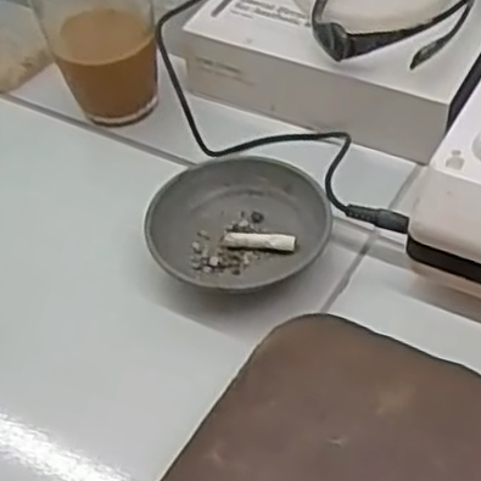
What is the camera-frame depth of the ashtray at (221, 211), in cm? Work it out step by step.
Edges: (143, 225), (332, 225)
Real size across the line of sight ~ 9.5 cm
Size in pixels = 332 - 143 = 189 px
Focal length ~ 830 px
Depth = focal length * real size / size in pixels = 830 * 9.5 / 189 = 41.7 cm
